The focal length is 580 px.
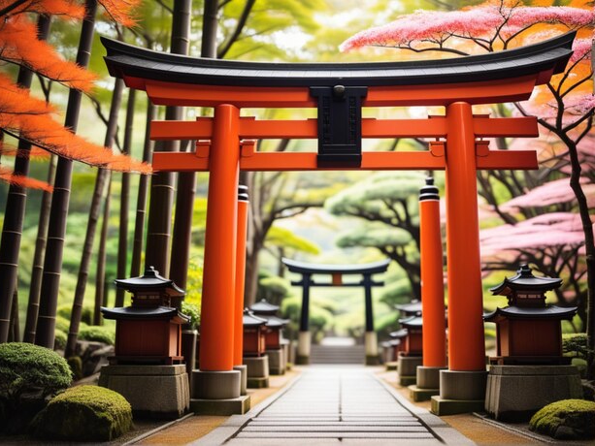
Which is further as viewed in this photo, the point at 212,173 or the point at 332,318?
the point at 332,318

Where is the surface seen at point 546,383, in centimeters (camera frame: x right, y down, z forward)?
(330, 212, 762)

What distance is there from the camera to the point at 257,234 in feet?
74.9

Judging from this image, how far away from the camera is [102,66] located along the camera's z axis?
1652 cm

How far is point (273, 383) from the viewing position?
1473cm

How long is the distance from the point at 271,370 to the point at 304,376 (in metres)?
1.06

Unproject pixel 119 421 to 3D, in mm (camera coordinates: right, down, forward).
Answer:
(-2035, 2274, 6581)

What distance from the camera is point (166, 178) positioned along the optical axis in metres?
9.62

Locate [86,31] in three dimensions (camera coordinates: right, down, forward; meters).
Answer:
(-3.65, -3.32, 9.95)

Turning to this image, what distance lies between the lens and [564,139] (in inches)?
396

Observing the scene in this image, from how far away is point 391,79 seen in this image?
892cm

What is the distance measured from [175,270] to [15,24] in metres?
4.47

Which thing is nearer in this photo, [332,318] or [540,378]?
[540,378]

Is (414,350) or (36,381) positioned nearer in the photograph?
(36,381)

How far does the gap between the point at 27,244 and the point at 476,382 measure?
19527mm

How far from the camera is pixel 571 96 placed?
11.7 metres

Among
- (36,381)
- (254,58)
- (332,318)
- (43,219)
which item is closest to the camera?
(36,381)

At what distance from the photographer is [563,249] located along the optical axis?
1439cm

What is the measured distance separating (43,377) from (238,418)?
255 centimetres

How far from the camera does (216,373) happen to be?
842 cm

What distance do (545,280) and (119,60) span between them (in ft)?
23.0

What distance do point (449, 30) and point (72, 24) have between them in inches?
437

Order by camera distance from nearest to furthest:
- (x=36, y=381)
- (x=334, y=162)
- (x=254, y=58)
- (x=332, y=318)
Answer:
(x=36, y=381) → (x=334, y=162) → (x=254, y=58) → (x=332, y=318)
